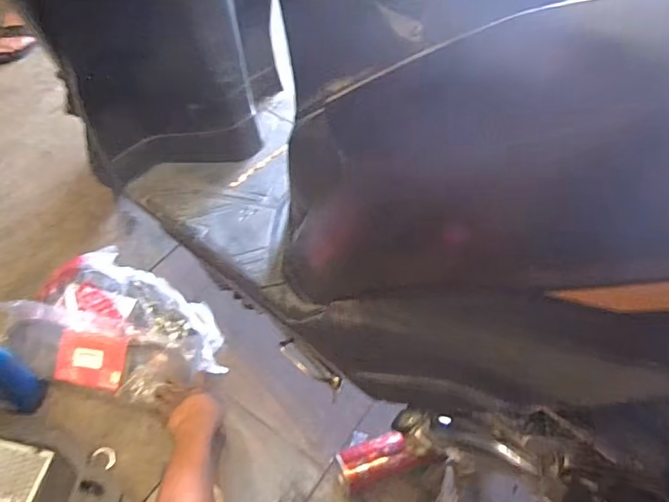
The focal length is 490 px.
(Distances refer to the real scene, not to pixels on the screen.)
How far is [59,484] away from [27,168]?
36.35 inches

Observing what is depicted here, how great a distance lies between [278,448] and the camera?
83.6 cm

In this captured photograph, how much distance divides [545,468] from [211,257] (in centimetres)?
50.5

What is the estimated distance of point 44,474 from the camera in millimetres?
744

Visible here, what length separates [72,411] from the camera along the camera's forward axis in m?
0.815

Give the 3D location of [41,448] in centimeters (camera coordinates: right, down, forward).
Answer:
(-49.6, 33.2, 76.9)

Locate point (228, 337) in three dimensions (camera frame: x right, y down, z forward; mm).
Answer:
(-206, 168, 921)

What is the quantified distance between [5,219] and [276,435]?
867 mm

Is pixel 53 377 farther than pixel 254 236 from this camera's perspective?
Yes

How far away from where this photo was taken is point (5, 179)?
1.263m

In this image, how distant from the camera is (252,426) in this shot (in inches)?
33.44

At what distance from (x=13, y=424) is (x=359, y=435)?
1.964 feet

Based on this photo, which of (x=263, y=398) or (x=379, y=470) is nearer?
(x=379, y=470)

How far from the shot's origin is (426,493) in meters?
0.782

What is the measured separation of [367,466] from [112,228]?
2.600 ft

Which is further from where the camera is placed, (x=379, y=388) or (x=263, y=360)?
(x=263, y=360)

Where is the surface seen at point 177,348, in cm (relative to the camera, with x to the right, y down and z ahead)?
(-28.1, 17.3, 83.8)

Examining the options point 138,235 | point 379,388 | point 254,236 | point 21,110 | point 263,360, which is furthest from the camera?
point 21,110

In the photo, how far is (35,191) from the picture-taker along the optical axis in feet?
4.116

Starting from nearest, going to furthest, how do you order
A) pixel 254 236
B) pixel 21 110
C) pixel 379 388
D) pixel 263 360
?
pixel 379 388 < pixel 254 236 < pixel 263 360 < pixel 21 110

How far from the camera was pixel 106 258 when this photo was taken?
0.978 metres

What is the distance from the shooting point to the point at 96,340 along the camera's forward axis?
88.3 cm

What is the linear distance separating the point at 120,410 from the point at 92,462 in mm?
95
